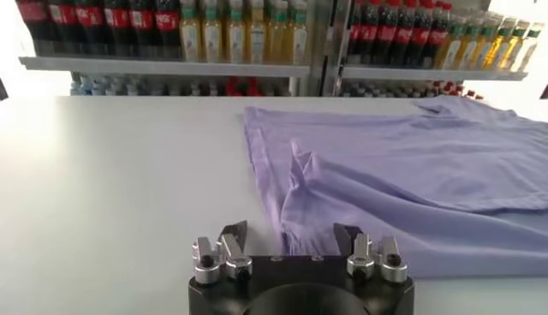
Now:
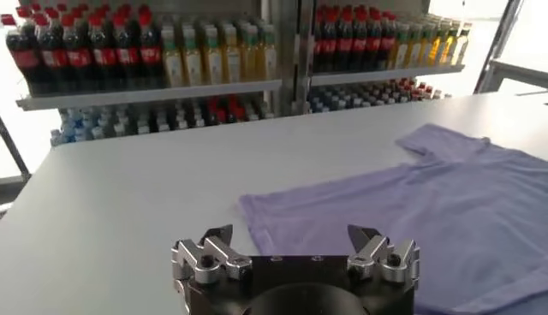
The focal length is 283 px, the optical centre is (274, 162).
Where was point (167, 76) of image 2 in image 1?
[182, 48]
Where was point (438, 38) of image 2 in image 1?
[500, 38]
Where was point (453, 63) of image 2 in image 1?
[513, 70]
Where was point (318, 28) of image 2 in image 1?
[357, 10]
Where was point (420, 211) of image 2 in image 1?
[496, 242]
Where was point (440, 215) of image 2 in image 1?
[532, 253]
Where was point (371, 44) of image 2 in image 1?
[417, 37]
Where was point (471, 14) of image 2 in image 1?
[540, 18]
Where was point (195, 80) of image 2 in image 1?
[213, 55]
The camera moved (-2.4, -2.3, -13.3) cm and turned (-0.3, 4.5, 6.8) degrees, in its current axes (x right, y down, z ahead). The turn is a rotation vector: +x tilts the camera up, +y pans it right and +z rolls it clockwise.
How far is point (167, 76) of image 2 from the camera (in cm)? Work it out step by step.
In image 1: (182, 48)
Lens distortion: small
Corrected for the turn = (182, 48) rotated by (0.3, -4.5, -6.8) degrees = (143, 56)
Shift in x = 143 - 167 = -24 px
Pixels from centre = 143 - 274 = -131 px
Depth = (focal length · move right - pixels from centre · move ahead) / shift = (283 · (-2.4) - (-131) · (-13.3)) / (-24) = (-679.2 - 1742.3) / (-24) = -2421.5 / (-24) = 100.9 cm
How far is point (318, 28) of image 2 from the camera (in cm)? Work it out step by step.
In image 1: (357, 10)
Lens distortion: small
Corrected for the turn = (357, 10) rotated by (0.3, -4.5, -6.8) degrees = (315, 3)
Shift in y = 3 - 28 = -25 px
Pixels from centre = 3 - 162 = -159 px
Depth = (focal length · move down - pixels from centre · move ahead) / shift = (283 · (-2.3) - (-159) · (-13.3)) / (-25) = (-650.9 - 2114.7) / (-25) = -2765.6 / (-25) = 110.6 cm
